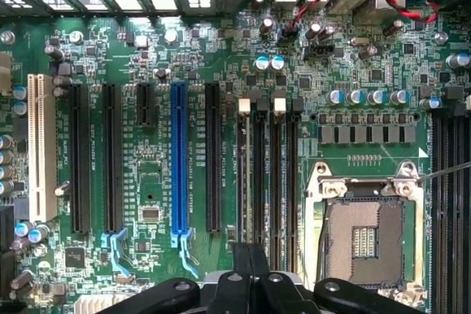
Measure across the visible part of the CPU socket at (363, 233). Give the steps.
Physical span ≈ 7.7 cm
Edge pixels: (304, 234), (423, 233)
Span in pixels = sqrt((423 - 304)^2 + (234 - 233)^2) = 119 px
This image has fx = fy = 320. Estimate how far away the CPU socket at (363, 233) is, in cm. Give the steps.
Depth = focal length * physical span / span in pixels = 320 * 7.7 / 119 = 20.7 cm
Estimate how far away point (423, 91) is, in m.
0.201
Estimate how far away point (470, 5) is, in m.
0.197
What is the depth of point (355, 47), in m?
0.201
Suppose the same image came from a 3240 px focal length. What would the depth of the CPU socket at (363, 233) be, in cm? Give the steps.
Depth = focal length * physical span / span in pixels = 3240 * 7.7 / 119 = 209.6 cm
